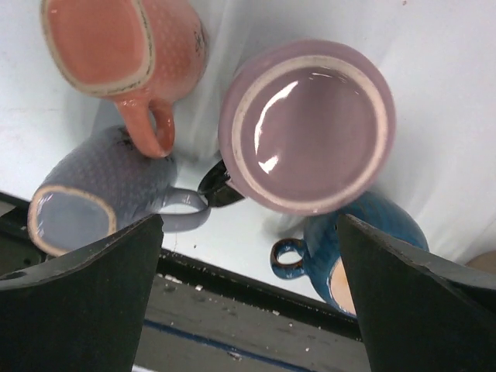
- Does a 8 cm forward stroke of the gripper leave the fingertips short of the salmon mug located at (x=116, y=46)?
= No.
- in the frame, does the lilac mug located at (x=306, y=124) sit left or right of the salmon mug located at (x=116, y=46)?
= right
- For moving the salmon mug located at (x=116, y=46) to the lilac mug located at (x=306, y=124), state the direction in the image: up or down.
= down
